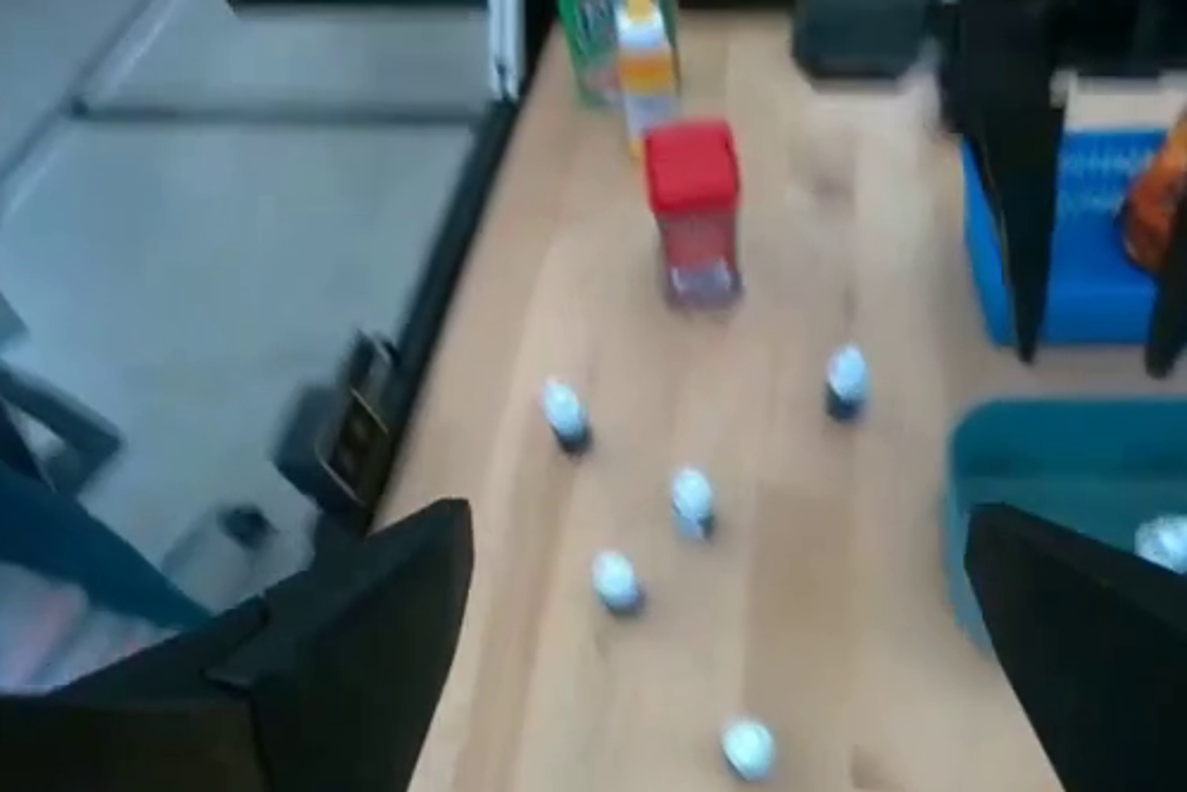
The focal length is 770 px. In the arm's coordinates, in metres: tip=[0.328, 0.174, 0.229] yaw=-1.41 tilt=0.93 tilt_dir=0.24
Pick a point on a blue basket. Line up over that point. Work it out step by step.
Blue basket: at (1090, 250)
Where the gripper would land: (741, 760)
Offset right in the image ≈ 0.215 m
Offset up in the image ≈ 0.272 m
Image right, in the arm's axes = (cos(yaw), sin(yaw)) = (cos(-1.41), sin(-1.41)) = (0.160, -0.987)
Image up, in the arm's axes = (-sin(yaw), cos(yaw)) = (0.987, 0.160)
Move = offset right × image right + offset up × image up = 0.215 × (0.160, -0.987) + 0.272 × (0.987, 0.160) = (0.303, -0.169) m
Goal = tip + move = (0.328, 0.174) + (0.303, -0.169) = (0.631, 0.005) m
Length of the move = √(0.303² + (-0.169)²) = 0.347 m
Lined up already (within 0.02 m)? 0.347 ≥ 0.02, so no
